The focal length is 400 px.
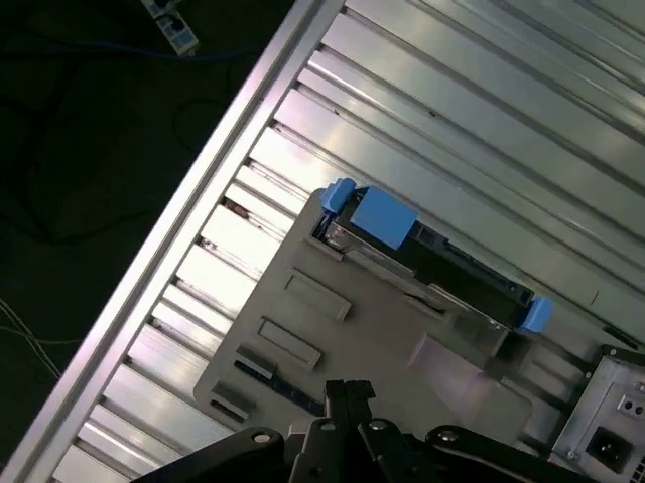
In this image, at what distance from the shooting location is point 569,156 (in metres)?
0.35

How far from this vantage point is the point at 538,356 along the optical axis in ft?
1.11

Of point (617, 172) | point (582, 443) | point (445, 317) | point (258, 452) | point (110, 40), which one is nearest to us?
point (258, 452)

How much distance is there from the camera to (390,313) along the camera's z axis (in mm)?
332

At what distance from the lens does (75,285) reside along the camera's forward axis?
1167mm

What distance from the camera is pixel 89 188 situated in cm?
117.1

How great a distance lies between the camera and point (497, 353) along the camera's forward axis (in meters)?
0.32

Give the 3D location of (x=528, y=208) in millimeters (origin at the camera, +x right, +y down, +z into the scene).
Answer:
(181, -32, 344)

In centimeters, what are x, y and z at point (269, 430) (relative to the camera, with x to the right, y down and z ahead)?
(-1.4, 5.2, 11.2)

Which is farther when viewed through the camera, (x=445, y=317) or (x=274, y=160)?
(x=274, y=160)

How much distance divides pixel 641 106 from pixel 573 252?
141 millimetres

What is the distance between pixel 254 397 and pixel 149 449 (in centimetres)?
10.1

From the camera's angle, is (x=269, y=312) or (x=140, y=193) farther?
(x=140, y=193)

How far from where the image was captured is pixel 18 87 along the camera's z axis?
1.16 metres

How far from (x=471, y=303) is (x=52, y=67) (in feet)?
4.64

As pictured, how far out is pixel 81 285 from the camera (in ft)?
3.83

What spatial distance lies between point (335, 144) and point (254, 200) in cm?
8.5
